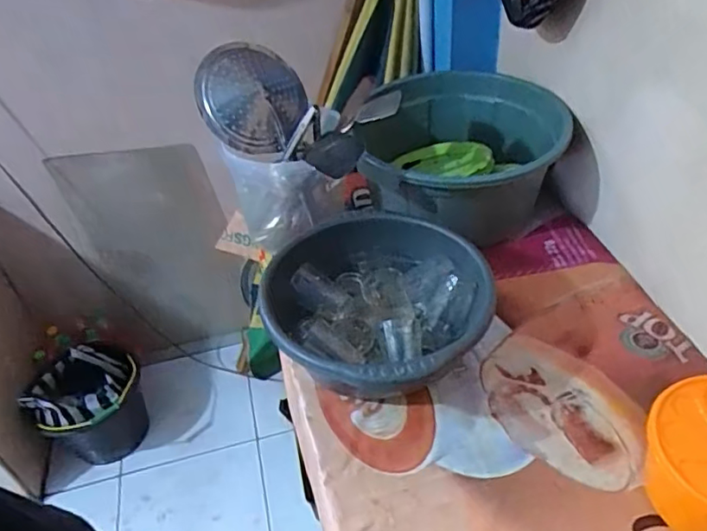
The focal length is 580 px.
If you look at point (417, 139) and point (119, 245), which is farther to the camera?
point (119, 245)

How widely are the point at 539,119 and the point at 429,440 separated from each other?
804mm

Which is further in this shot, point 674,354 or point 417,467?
point 674,354

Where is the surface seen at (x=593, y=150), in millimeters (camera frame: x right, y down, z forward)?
(495, -238, 1202)

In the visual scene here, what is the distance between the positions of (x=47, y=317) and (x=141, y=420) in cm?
43.9

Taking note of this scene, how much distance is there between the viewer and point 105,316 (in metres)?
1.887

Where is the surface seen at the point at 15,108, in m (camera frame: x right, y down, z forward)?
(-0.868, -0.402, 1.492)

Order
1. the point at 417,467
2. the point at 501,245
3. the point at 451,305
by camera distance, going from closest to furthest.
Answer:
the point at 417,467
the point at 451,305
the point at 501,245

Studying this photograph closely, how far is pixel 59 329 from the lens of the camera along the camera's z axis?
1851 mm

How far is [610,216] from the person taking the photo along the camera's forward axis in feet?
3.828

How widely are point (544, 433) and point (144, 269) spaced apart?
4.658 feet

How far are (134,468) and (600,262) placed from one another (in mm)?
1438

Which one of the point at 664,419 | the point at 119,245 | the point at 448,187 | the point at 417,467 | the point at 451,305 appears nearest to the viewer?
the point at 664,419

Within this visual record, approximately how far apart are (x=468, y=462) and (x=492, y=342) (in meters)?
0.221

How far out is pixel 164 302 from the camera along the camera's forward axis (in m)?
1.940

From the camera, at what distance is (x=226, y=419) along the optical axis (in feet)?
5.951

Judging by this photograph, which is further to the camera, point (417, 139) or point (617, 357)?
point (417, 139)

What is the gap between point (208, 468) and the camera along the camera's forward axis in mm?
1751

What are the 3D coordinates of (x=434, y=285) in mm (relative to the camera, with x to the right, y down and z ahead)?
(134, 34, 967)

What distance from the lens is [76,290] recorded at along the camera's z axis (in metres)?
1.821

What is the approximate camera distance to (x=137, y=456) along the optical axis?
1.776 metres

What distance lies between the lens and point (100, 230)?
1.760 meters

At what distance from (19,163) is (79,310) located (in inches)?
20.11
